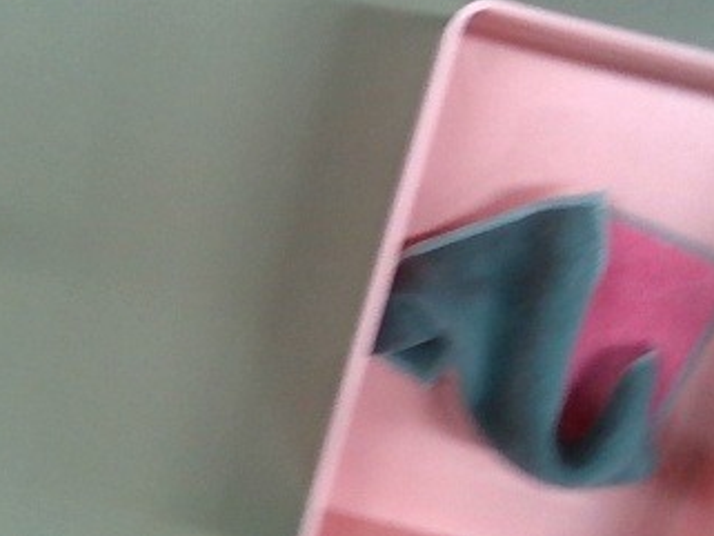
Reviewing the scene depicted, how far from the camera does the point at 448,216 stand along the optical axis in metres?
0.484

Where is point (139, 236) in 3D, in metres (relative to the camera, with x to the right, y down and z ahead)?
(-0.125, -0.018, 0.482)

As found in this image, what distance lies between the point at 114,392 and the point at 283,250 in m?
0.138

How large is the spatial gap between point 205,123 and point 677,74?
24.2 centimetres

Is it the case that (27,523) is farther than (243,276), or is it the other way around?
(27,523)

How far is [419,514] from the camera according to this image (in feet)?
1.768

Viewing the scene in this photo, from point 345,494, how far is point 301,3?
0.954ft

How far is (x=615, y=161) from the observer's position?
47.6cm

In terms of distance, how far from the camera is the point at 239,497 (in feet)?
1.751

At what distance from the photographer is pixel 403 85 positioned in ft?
1.516

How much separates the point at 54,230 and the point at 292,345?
0.153m

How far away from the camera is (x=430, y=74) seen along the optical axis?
0.461 m

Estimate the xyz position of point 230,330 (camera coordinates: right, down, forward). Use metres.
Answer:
(-0.075, 0.037, 0.501)

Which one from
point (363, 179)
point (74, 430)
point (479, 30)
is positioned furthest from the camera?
point (74, 430)

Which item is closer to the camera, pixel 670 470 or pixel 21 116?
pixel 21 116

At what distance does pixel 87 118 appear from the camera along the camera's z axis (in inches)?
18.17

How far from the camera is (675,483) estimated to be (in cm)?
53.7

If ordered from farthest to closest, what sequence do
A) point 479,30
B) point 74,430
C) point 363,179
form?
point 74,430, point 363,179, point 479,30

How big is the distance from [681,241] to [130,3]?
1.060ft

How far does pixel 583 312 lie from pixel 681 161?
0.314ft

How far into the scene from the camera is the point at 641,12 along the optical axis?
45.4 cm

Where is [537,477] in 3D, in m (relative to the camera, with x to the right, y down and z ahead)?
(0.098, 0.115, 0.484)

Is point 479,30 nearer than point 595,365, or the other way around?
point 479,30
